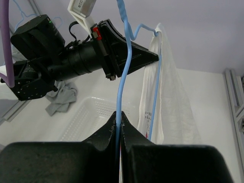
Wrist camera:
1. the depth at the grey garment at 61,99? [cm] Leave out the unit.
75.1
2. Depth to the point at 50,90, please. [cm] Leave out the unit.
29.5
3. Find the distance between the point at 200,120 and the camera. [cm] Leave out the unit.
63.4
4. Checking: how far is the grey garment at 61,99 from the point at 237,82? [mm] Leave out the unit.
885
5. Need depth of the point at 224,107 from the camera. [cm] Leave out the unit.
65.9
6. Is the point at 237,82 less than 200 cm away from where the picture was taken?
Yes
